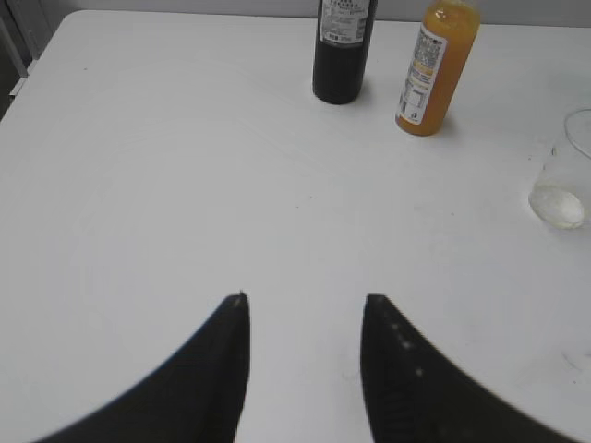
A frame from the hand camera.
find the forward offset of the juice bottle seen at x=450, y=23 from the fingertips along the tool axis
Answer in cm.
35.2 cm

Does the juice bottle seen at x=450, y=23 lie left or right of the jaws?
right

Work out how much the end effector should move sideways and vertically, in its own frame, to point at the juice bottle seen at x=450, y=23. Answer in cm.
13.5 cm to the right, then 8.5 cm up

